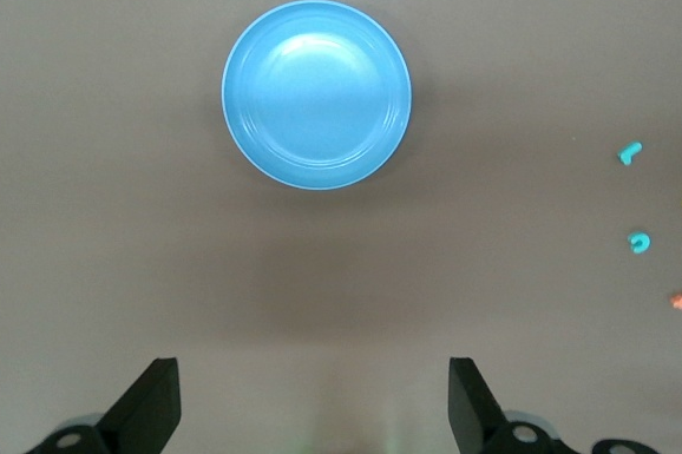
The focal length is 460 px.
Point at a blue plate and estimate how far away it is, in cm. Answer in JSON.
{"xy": [319, 89], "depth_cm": 49.3}
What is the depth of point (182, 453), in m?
0.687
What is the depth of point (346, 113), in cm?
50.2
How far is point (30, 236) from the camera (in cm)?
55.7
